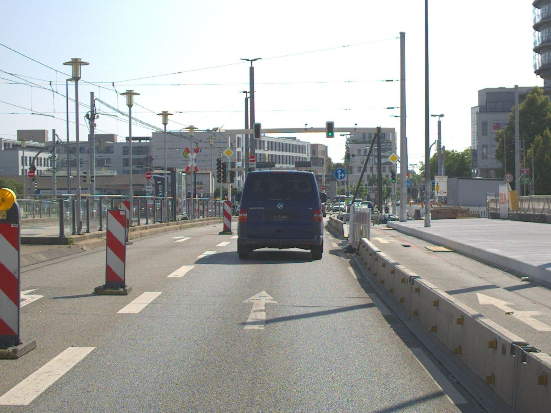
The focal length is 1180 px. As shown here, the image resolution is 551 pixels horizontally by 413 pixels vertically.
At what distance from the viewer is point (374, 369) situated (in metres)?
10.1

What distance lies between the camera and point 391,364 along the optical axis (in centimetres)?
1031

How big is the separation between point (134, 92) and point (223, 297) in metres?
23.7

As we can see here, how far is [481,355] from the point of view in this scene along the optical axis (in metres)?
9.07

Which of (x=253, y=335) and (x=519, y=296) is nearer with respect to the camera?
(x=253, y=335)

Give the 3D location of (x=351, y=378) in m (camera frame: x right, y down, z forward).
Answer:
(0.62, 1.38, 9.57)

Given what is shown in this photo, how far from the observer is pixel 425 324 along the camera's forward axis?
42.0ft

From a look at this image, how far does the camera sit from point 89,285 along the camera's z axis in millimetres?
17870

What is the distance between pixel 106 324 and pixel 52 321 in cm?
79

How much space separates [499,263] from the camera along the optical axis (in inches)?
1027

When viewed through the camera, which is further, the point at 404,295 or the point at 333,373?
the point at 404,295

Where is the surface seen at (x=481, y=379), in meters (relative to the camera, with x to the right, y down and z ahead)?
(1.57, 1.31, 9.00)

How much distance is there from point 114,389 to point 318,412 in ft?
5.83

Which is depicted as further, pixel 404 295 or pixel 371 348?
pixel 404 295

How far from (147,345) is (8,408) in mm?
3330

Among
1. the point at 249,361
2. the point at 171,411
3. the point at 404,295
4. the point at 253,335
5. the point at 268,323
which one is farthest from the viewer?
the point at 404,295

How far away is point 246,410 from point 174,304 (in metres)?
7.43

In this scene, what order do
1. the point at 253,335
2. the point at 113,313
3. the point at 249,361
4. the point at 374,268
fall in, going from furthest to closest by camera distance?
the point at 374,268
the point at 113,313
the point at 253,335
the point at 249,361

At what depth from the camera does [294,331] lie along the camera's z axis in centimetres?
1273

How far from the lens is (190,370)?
998cm

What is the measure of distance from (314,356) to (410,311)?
381 cm

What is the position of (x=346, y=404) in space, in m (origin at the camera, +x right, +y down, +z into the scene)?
(0.50, 1.39, 8.33)

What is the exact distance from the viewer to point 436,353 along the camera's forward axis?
11.0 m
